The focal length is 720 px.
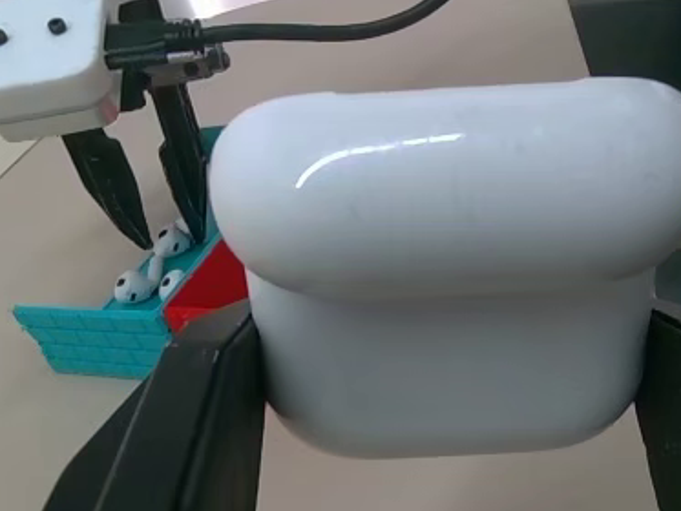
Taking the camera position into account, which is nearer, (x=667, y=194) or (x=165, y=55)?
(x=667, y=194)

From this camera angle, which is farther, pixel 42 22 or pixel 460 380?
pixel 42 22

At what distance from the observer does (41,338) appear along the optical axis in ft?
0.907

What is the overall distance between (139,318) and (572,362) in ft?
0.621

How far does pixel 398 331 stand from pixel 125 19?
0.211 metres

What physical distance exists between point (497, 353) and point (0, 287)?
1.075 feet

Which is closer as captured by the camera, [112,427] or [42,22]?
[112,427]

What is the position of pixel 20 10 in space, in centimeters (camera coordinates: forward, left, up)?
(23.4, 10.1, 7.8)

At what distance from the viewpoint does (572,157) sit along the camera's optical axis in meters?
0.069

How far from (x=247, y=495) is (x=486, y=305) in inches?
1.41

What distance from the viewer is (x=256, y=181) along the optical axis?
70 millimetres

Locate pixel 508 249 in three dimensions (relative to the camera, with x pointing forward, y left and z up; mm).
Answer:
(71, -17, 1)

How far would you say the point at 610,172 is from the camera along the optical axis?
6.8 cm

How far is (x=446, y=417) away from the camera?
0.088 metres

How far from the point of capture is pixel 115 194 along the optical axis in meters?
0.315

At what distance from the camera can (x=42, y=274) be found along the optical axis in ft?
1.159

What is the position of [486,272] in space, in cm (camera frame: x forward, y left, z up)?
(7.3, -1.5, -0.2)

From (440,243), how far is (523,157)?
0.038 ft

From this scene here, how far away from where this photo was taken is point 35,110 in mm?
227

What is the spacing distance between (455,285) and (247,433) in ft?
0.102

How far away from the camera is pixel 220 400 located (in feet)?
0.243
